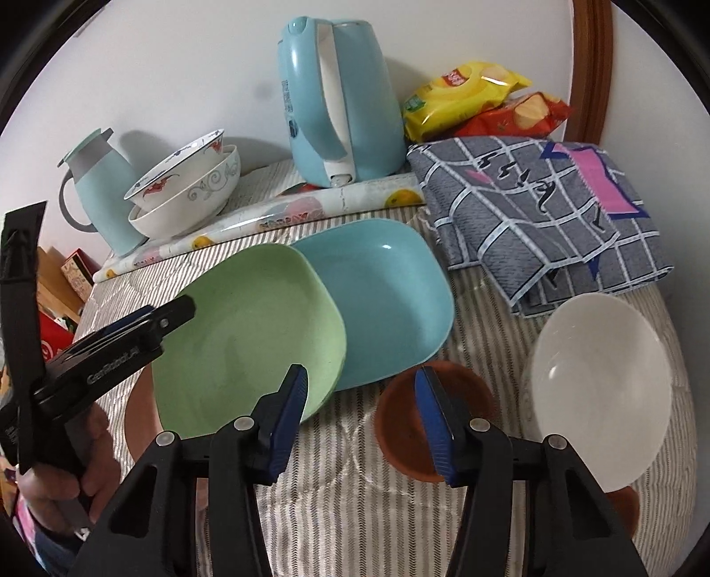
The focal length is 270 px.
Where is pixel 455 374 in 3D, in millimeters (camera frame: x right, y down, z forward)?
(57, 44, 155)

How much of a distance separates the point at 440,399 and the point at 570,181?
260 millimetres

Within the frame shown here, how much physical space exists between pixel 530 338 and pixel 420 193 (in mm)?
174

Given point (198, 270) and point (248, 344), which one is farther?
point (198, 270)

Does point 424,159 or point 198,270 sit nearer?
point 424,159

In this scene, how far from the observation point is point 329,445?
171mm

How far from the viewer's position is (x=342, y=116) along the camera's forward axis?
0.228m

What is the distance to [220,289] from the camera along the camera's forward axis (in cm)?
19.3

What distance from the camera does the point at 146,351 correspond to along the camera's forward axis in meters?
0.111

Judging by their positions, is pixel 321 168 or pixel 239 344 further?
pixel 321 168

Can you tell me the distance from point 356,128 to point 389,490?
32.0cm

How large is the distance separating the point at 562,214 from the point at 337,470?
0.286m

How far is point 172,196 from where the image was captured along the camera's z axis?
10.53 inches

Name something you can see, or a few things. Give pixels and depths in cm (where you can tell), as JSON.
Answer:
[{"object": "blue plate", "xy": [381, 302], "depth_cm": 21.7}, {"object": "white bowl", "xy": [598, 391]}, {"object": "green plate", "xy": [249, 337], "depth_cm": 18.5}, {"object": "small brown bowl", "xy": [399, 417], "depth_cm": 15.5}, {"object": "folded checked cloth", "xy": [541, 213], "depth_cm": 19.6}]

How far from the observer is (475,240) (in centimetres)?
18.3

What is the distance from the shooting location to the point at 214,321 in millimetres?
191

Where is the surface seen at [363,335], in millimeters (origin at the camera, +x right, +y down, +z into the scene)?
(2, 25, 206)

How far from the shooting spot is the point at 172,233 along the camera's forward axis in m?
0.294
